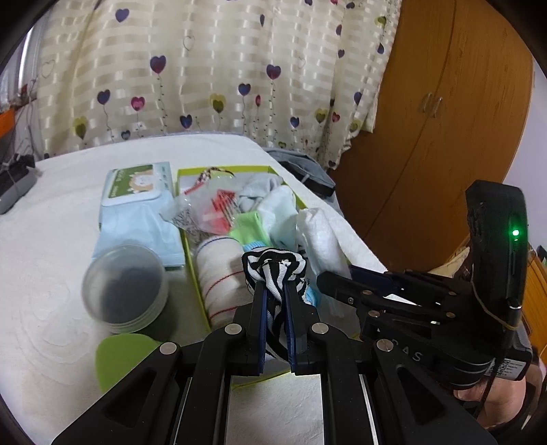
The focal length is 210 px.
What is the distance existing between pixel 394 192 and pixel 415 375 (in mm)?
959

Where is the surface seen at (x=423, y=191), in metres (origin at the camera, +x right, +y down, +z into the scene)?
(0.624, -0.172, 0.701)

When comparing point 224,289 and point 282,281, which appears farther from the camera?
point 224,289

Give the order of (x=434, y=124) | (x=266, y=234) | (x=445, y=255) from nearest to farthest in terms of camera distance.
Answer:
1. (x=266, y=234)
2. (x=434, y=124)
3. (x=445, y=255)

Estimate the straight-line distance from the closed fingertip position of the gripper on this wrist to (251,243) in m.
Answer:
0.068

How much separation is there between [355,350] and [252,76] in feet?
2.546

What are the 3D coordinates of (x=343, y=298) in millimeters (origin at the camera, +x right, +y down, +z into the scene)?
(50, 47, 141)

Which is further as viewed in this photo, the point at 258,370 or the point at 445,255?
the point at 445,255

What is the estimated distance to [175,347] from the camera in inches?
2.49

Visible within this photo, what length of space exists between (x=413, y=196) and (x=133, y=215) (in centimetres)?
94.5

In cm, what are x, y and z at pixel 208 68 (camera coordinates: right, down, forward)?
(-20.7, -52.4, 50.2)

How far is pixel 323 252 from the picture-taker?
153 millimetres

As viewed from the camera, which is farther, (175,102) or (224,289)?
(175,102)

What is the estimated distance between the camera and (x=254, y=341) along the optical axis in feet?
0.238

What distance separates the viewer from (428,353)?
0.217 ft

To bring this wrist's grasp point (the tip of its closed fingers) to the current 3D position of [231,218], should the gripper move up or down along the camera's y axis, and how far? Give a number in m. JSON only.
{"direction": "up", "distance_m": 0.047}

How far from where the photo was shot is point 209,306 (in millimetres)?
141

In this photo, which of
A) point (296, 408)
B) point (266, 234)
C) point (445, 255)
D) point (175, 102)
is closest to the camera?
point (296, 408)

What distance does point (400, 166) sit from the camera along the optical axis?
772mm

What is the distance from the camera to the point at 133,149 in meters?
0.361

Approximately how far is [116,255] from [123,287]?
0.090 feet

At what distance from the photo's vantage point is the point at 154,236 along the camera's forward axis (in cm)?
16.4

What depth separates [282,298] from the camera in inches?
4.07

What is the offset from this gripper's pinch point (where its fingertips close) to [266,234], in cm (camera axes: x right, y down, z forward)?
(-0.6, -3.3, 6.9)

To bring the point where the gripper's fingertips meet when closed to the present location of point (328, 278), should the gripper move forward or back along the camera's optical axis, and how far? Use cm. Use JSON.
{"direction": "forward", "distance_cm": 2.6}

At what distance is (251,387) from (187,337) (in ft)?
0.220

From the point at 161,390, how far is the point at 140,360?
6.2 centimetres
